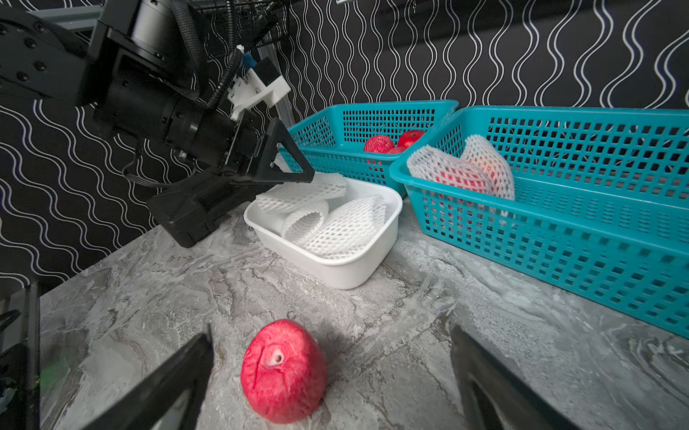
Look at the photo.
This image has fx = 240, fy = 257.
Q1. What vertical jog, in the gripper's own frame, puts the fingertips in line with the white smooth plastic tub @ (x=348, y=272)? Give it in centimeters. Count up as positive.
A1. -10

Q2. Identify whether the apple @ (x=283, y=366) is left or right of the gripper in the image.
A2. left

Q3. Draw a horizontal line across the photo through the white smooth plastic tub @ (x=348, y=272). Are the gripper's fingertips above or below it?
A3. Below.

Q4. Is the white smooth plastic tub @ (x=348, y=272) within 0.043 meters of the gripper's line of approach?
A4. No.

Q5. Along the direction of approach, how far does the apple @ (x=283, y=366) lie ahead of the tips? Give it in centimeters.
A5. 6

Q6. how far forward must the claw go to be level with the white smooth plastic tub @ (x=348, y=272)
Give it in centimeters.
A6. 16

